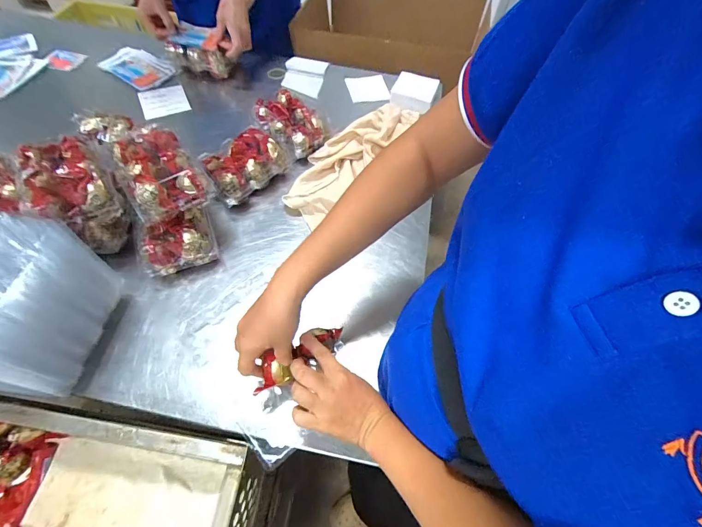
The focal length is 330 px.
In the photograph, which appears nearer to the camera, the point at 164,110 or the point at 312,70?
the point at 164,110

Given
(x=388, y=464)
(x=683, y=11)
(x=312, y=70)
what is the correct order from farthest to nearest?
(x=312, y=70)
(x=388, y=464)
(x=683, y=11)

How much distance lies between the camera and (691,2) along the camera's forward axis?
0.16m

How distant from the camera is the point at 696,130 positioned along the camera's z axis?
0.511 feet

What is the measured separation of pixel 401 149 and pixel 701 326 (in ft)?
0.90

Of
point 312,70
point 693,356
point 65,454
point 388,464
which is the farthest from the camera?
point 312,70

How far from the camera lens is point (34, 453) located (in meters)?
0.49

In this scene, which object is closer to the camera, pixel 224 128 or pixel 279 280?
pixel 279 280

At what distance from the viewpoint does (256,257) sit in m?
0.59

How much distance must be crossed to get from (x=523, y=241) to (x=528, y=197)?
2.8 centimetres

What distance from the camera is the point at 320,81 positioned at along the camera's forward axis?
859mm

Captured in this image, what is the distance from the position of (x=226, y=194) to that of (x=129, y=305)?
0.783ft

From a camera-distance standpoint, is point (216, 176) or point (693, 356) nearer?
point (693, 356)

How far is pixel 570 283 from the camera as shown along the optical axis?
0.18 m

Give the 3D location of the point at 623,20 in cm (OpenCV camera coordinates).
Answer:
(14.5, -12.8, 17.7)

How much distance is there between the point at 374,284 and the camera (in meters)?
0.59

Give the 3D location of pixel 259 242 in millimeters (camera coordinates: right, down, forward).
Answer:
(-167, -39, 611)

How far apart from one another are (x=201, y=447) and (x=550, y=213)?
417 millimetres

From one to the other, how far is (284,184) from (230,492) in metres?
0.51

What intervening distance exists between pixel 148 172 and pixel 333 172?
329mm

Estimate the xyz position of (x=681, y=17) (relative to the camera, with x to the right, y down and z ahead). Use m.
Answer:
(0.160, -0.120, 0.162)

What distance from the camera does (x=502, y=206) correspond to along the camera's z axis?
22.5cm

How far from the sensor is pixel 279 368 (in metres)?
0.43
